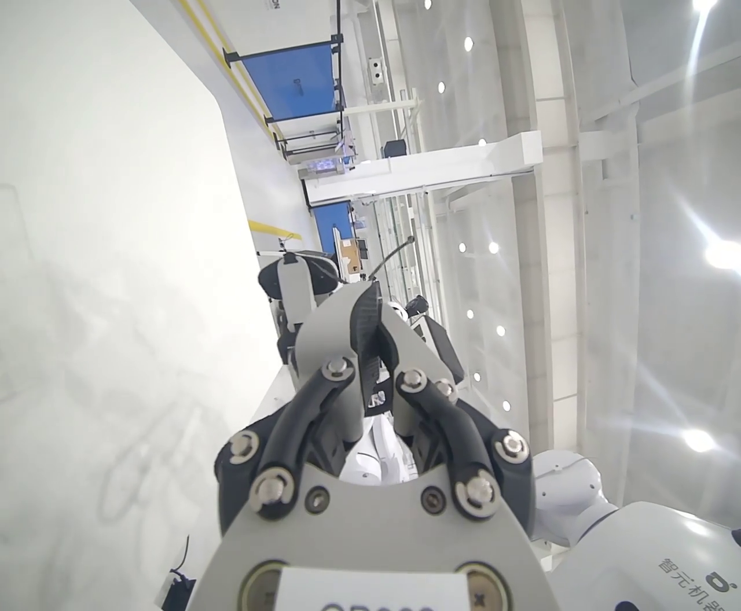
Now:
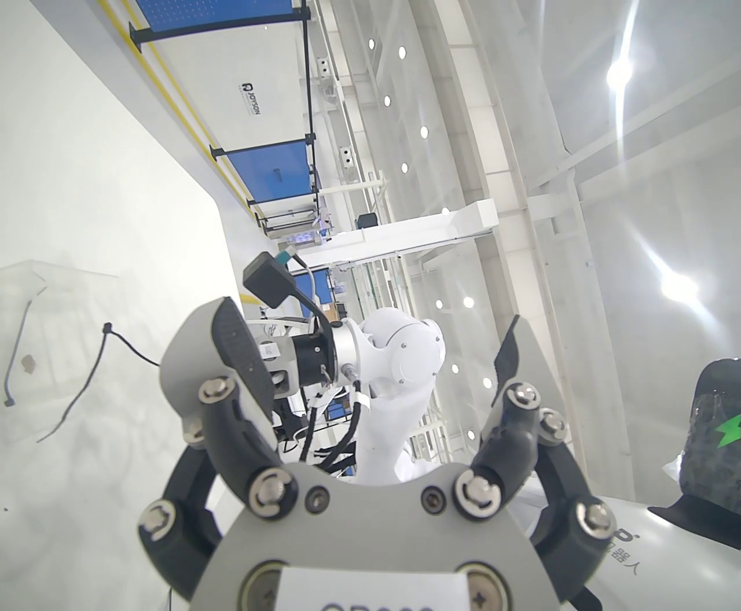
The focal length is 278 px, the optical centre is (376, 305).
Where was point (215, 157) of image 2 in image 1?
[229, 63]
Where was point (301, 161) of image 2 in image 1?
[326, 72]
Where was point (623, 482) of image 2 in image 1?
[619, 441]
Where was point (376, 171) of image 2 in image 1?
[409, 89]
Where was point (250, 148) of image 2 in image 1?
[268, 52]
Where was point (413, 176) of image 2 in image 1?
[450, 98]
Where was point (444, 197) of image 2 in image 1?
[483, 125]
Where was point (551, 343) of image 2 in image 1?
[575, 299]
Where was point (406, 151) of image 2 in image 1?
[445, 67]
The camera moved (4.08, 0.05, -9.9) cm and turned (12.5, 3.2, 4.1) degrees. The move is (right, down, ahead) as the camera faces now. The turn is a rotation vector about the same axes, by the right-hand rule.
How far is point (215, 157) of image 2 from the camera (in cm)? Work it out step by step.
Same point in image 1: (229, 63)
Lens distortion: too large to triangulate
Estimated depth ≈ 283.3 cm
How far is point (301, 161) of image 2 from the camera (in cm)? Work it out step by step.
Same point in image 1: (326, 72)
Lens distortion: too large to triangulate
Estimated depth ≈ 331.9 cm
